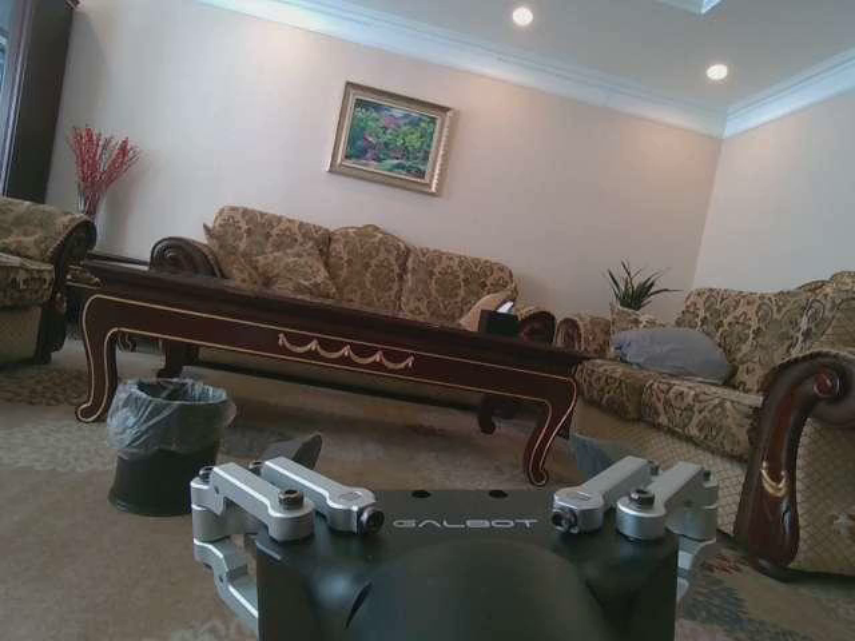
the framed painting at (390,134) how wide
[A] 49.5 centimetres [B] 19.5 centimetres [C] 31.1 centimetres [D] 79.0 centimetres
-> [D] 79.0 centimetres
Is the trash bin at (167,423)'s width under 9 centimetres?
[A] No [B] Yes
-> [A] No
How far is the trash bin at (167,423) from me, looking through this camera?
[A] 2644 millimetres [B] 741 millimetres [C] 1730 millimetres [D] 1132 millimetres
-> [D] 1132 millimetres
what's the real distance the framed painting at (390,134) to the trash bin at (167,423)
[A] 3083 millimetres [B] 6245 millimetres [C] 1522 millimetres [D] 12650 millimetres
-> [A] 3083 millimetres
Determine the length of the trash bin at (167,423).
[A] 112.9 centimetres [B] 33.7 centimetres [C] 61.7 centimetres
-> [B] 33.7 centimetres
